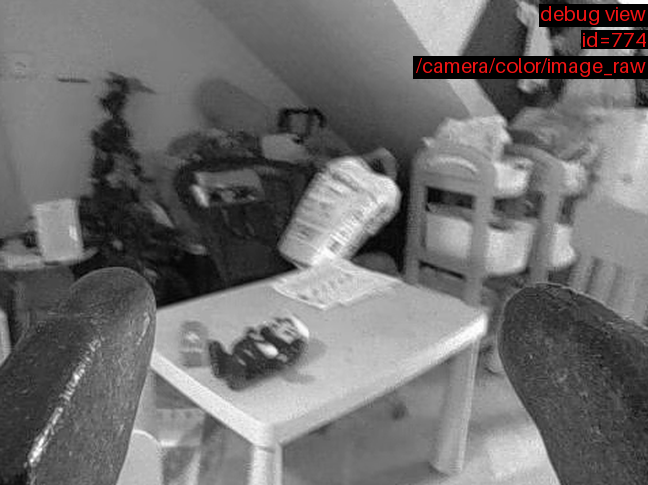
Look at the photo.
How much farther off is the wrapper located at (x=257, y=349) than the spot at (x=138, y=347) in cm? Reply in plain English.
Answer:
In this image, the wrapper located at (x=257, y=349) is behind the spot at (x=138, y=347) by roughly 84.5 cm.
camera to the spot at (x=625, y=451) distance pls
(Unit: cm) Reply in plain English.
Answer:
From where the picture was taken, the spot at (x=625, y=451) is about 7.1 cm away.
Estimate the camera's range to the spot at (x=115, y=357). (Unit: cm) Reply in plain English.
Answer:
The camera's distance to the spot at (x=115, y=357) comes out to 7.5 cm.
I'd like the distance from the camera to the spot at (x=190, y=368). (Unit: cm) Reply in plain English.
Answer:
The estimated depth of the spot at (x=190, y=368) from the camera is 97.1 cm.
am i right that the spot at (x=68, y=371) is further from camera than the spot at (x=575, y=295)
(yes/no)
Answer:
no
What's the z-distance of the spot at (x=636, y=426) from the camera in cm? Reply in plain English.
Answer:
In camera coordinates, the spot at (x=636, y=426) has a depth of 7.0 cm.
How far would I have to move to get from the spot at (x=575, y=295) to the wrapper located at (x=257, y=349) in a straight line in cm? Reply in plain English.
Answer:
Taking depth into account, the spot at (x=575, y=295) and the wrapper located at (x=257, y=349) are 87.2 cm apart.
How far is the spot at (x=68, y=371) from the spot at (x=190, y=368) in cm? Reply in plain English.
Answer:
distance from the spot at (x=68, y=371) to the spot at (x=190, y=368) is roughly 95.4 cm
